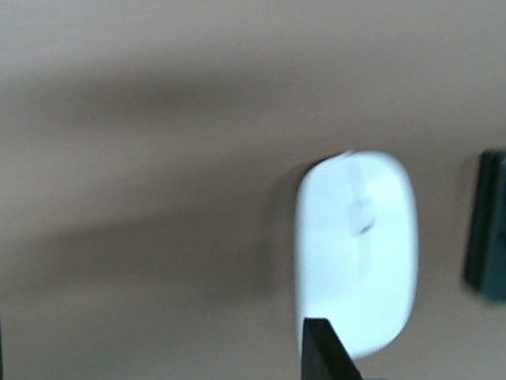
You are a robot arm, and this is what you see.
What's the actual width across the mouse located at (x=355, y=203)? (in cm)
6.3

